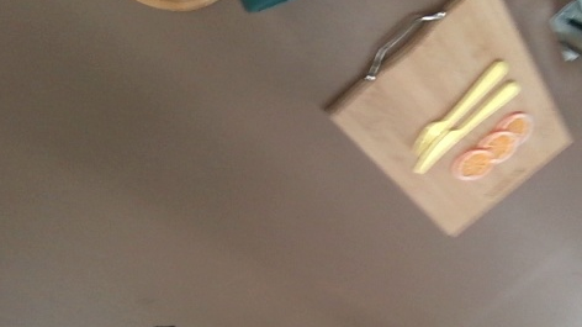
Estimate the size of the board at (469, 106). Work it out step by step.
True span ~ 23.9 cm
Edges: (390, 177), (529, 54)
Span in pixels = sqrt((529 - 390)**2 + (177 - 54)**2) = 186 px
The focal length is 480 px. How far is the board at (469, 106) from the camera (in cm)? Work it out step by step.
Distance = focal length * true span / span in pixels = 480 * 23.9 / 186 = 61.7 cm
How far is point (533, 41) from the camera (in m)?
0.620
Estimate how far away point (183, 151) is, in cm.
54.0
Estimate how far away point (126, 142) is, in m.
0.511
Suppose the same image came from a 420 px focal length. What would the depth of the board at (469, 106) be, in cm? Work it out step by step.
Distance = focal length * true span / span in pixels = 420 * 23.9 / 186 = 54.0 cm
